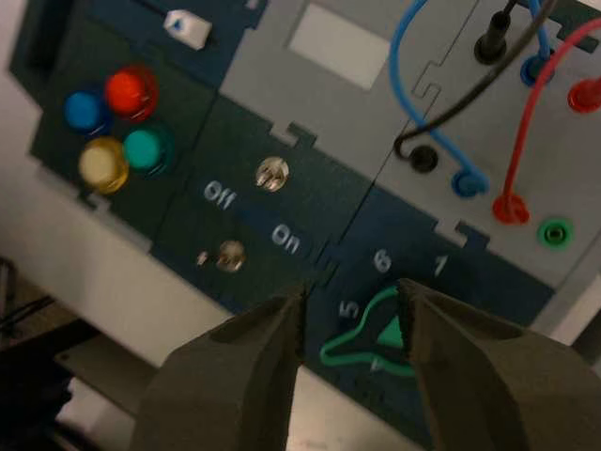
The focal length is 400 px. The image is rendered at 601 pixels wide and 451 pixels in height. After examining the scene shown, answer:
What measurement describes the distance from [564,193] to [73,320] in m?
0.63

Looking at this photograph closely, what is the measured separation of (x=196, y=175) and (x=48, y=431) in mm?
360

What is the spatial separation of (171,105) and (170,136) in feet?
0.06

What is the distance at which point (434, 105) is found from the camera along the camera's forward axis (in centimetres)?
18.4

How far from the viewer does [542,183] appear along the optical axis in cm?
17.2

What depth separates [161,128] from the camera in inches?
9.32

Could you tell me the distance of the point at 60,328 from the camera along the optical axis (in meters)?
0.57

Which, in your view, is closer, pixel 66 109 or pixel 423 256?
pixel 423 256

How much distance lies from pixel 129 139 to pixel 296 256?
0.384ft

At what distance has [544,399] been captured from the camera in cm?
6.7

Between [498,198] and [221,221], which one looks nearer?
[498,198]

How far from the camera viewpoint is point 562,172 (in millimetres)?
169

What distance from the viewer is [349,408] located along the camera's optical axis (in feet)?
1.02

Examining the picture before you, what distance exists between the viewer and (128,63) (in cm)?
23.9

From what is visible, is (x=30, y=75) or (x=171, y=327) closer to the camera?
(x=30, y=75)

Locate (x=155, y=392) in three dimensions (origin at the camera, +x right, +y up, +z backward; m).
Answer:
(-0.026, -0.030, -0.073)

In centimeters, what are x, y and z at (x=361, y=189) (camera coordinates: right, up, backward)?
(3.1, 1.8, -20.1)

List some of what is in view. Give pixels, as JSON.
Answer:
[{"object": "black wire", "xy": [472, 95]}]
